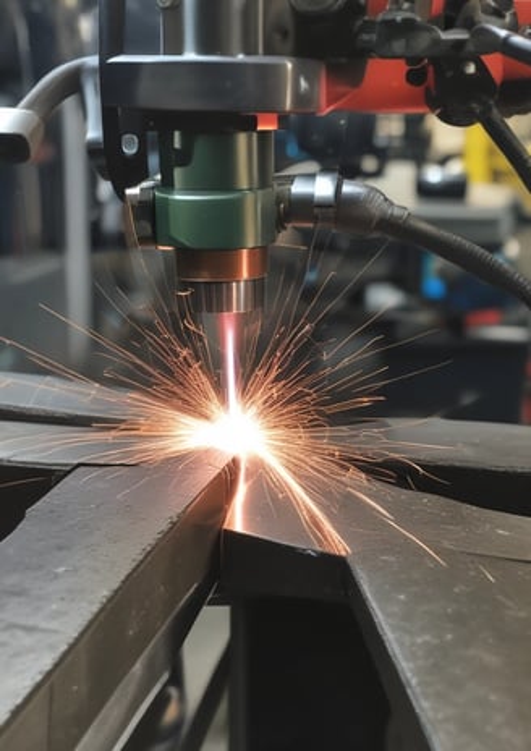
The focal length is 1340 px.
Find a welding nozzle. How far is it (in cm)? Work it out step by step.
Pixel: (224, 279)
Edges: (178, 275), (264, 280)
Size in pixels = √((264 − 178)² + (280 − 275)²) = 86 px
True size ≈ 4.7 cm
Depth = focal length × true size ÷ size in pixels = 1340 × 4.7 ÷ 86 = 73.2 cm
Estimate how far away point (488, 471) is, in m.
0.861
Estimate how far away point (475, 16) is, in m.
0.726
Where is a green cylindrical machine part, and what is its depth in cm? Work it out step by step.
Pixel: (216, 190)
Edges: (165, 245), (269, 131)
Size in pixels = √((269 − 165)² + (245 − 131)²) = 154 px
True size ≈ 8.1 cm
Depth = focal length × true size ÷ size in pixels = 1340 × 8.1 ÷ 154 = 70.5 cm
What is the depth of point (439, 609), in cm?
68.4
